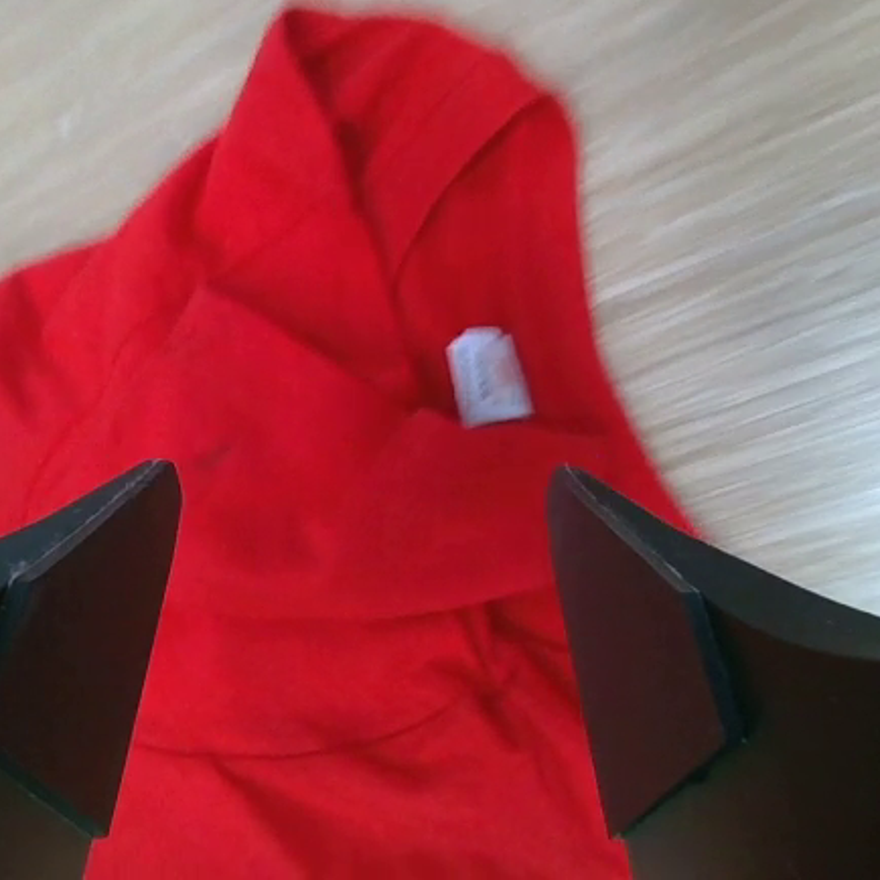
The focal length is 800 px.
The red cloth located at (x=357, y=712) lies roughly 12.8 centimeters from the fingertips.
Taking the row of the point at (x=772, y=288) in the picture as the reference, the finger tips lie below it.
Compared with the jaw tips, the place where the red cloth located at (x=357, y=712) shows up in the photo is lower.
